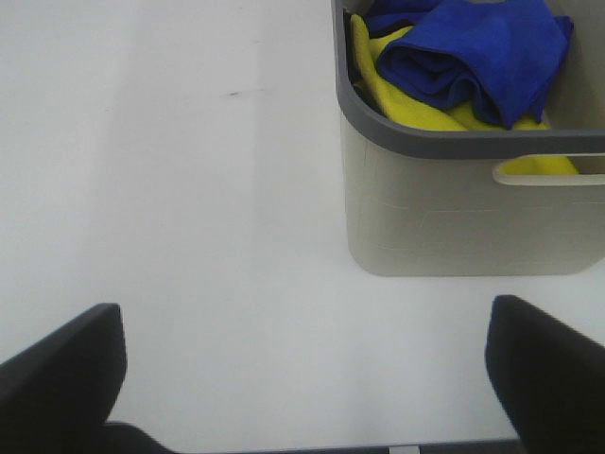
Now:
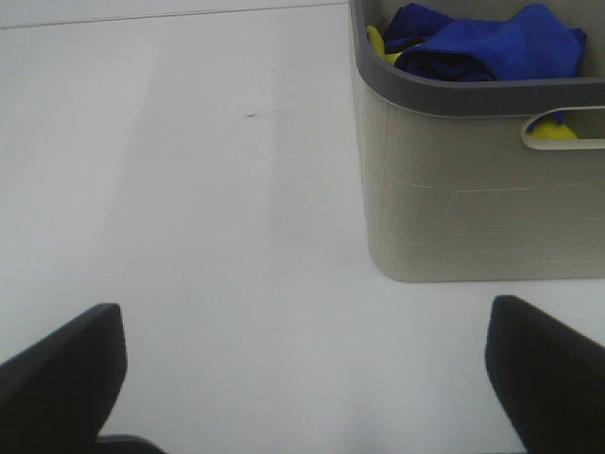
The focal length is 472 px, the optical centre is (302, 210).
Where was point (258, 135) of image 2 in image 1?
[241, 116]
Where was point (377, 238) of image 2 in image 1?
[356, 239]
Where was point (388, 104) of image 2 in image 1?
[367, 141]
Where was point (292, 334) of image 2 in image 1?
[274, 325]
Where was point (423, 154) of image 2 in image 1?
[400, 184]
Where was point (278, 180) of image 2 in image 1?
[261, 166]
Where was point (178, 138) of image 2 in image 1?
[160, 118]
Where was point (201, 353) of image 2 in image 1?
[189, 343]
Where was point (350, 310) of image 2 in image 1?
[329, 302]
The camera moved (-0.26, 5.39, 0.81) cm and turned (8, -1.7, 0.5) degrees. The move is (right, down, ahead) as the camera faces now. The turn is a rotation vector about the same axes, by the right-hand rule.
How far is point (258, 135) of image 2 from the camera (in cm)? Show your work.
Match in image 1: (241, 116)
Lens distortion: small
Without the rotation = (241, 116) rotated by (-8, 1.7, -0.5) degrees = (256, 184)
Parallax in y = 184 - 135 = 49 px
Pixels from centre = 184 - 210 = -26 px
Depth = (focal length · move down - pixels from centre · move ahead) / parallax = (472 · 5.39 - (-26) · 0.81) / 49 = (2544.08 - (-21.06)) / 49 = 2565.14 / 49 = 52.3 cm
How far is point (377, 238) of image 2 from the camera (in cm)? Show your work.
Match in image 1: (356, 239)
Lens distortion: small
Without the rotation = (356, 239) rotated by (-8, 1.7, -0.5) degrees = (372, 306)
Parallax in y = 306 - 238 = 68 px
Pixels from centre = 306 - 210 = 96 px
Depth = (focal length · move down - pixels from centre · move ahead) / parallax = (472 · 5.39 - 96 · 0.81) / 68 = (2544.08 - 77.76) / 68 = 2466.32 / 68 = 36.3 cm
